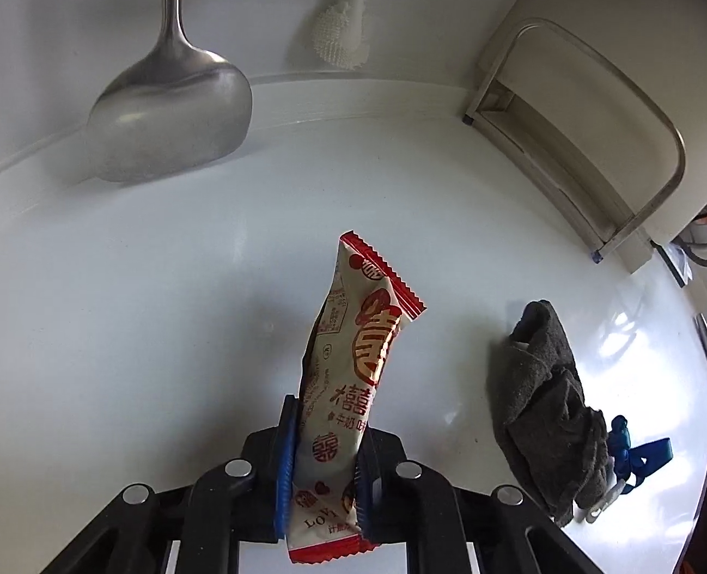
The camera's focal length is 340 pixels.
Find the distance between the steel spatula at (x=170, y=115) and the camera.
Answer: 136 mm
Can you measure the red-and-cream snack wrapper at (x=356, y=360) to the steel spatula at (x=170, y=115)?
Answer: 149 mm
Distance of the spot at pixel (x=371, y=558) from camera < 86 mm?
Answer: no
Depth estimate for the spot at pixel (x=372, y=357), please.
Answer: 102 mm
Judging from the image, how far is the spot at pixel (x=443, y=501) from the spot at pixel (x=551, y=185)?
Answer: 340 mm
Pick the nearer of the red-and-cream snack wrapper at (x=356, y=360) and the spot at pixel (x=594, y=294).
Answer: the red-and-cream snack wrapper at (x=356, y=360)
